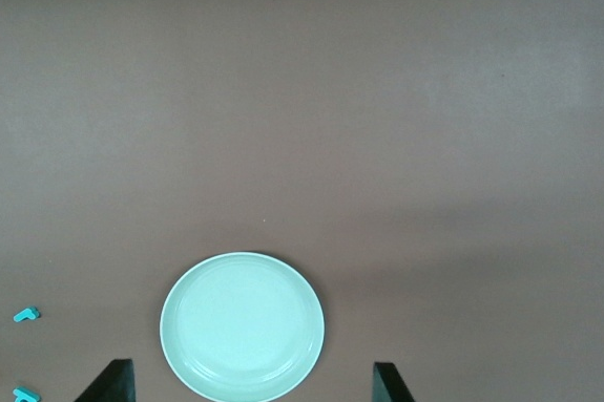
sideways offset of the green plate at (x=241, y=329) from fingertips: left by 4.0cm
fingertips to the green plate at (x=241, y=329) along approach axis: 33.7cm
